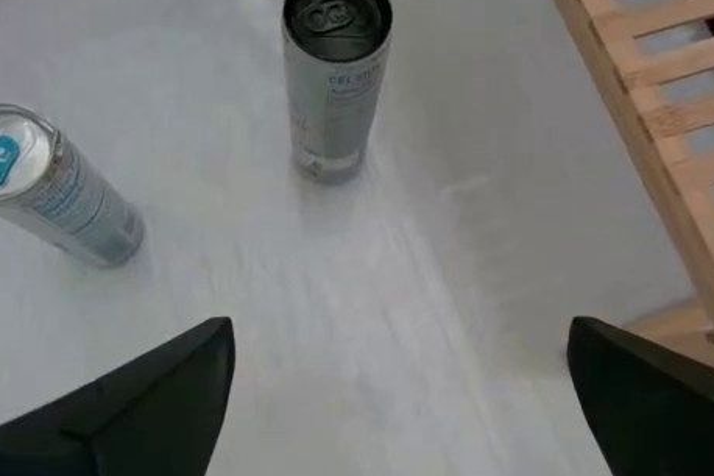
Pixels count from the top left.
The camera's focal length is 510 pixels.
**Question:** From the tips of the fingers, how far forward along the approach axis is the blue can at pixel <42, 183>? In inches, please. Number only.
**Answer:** 5.8

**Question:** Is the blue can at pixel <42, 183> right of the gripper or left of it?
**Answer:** left

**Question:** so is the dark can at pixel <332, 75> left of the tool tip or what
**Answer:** yes

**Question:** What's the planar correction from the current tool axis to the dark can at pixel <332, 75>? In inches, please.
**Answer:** left 1.0, up 2.1

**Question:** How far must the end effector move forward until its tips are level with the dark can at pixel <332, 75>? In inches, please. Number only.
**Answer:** 7.1

